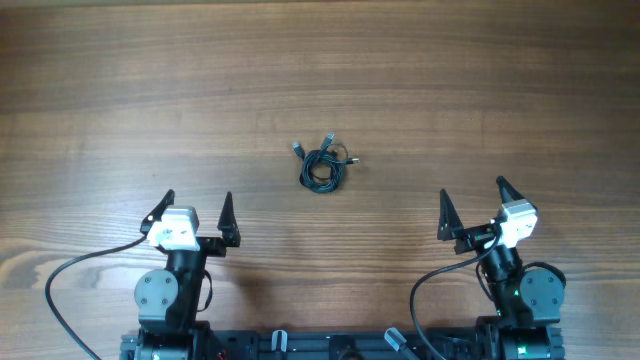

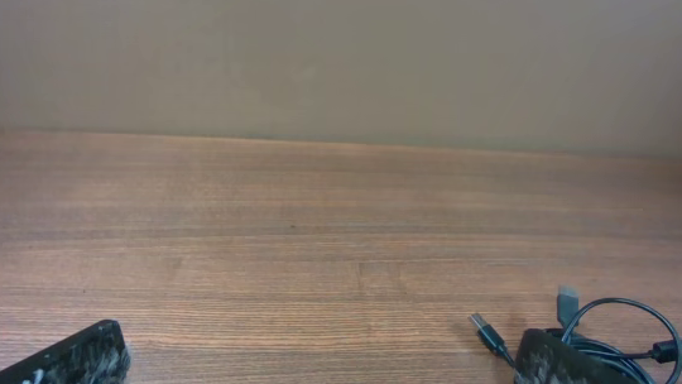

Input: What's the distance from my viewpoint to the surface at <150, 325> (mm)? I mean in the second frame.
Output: ~303 millimeters
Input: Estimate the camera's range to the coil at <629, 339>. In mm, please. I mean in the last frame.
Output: ~340 millimeters
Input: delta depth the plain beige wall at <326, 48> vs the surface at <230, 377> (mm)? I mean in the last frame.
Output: ~304 millimeters
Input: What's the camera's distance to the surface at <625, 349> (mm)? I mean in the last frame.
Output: ~330 millimeters
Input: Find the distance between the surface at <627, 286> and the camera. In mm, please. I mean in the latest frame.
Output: ~399 millimeters
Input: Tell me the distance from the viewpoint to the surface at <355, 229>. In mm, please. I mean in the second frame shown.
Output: ~439 millimeters
